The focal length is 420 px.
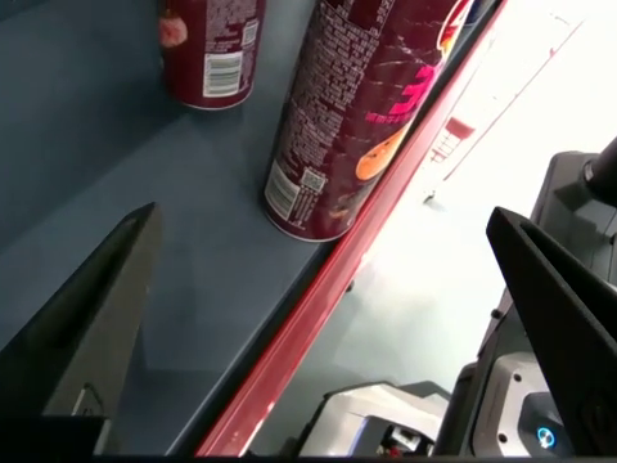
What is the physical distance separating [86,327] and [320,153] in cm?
15.4

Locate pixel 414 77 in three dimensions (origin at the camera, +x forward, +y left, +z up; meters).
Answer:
(0.175, -0.043, 0.063)

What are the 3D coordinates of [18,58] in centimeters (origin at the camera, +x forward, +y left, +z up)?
(28.2, 19.8, 11.8)

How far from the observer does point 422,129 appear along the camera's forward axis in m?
0.351

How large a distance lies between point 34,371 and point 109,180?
7.99 inches

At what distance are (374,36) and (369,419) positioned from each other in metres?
0.978

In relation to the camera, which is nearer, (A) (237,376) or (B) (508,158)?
(A) (237,376)

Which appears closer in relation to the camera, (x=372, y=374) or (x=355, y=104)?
(x=355, y=104)

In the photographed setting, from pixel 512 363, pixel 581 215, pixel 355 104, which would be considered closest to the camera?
pixel 355 104

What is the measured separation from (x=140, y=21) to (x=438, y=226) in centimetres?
144.2

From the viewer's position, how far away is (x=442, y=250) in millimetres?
1567

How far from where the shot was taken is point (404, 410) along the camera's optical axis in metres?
1.004

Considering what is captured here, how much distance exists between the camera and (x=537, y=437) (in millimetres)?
367

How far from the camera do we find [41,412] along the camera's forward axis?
6.4 cm

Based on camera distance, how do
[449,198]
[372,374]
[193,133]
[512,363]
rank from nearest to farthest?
[193,133]
[512,363]
[372,374]
[449,198]

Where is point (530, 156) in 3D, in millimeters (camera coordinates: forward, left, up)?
(1862, -963, 326)

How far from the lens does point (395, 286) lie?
55.59 inches

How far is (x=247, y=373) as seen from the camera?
0.218 m

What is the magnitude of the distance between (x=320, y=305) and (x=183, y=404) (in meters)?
0.099

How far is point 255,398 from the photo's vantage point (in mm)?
213

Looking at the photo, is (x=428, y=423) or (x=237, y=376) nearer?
(x=237, y=376)

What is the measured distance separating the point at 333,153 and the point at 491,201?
171.0 cm

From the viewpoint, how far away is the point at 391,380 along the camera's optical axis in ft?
3.998
